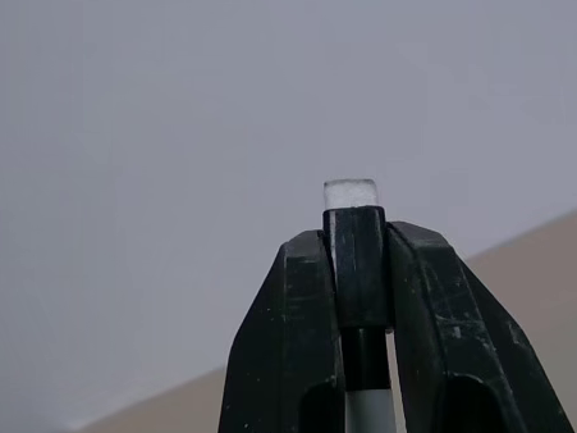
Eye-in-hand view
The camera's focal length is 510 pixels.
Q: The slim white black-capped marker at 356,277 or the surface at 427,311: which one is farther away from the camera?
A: The slim white black-capped marker at 356,277
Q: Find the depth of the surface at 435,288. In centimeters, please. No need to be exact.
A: ~7 centimeters
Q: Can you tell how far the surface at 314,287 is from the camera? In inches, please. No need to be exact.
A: ~3 inches
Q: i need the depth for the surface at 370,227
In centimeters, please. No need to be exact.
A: ~9 centimeters
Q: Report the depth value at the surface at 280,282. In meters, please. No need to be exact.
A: ~0.08 meters
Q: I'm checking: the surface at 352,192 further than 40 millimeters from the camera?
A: Yes
